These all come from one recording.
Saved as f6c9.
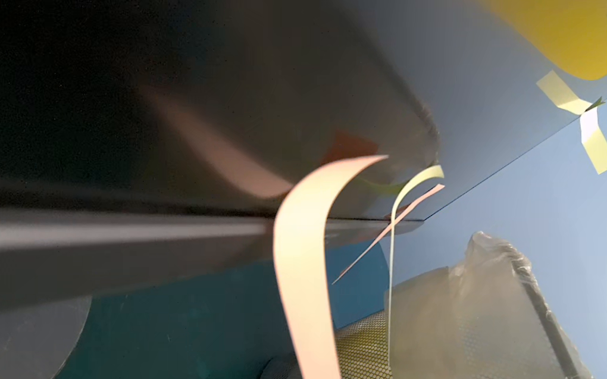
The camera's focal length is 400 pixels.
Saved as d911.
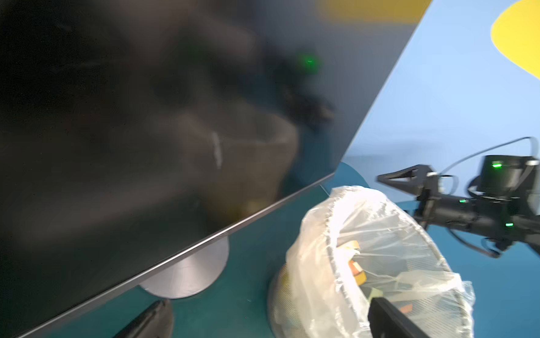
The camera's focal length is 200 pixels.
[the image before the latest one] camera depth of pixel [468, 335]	271 mm
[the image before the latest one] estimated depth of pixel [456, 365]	269 mm
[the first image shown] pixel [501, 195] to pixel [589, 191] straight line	126 mm
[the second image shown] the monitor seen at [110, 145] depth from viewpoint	114 mm
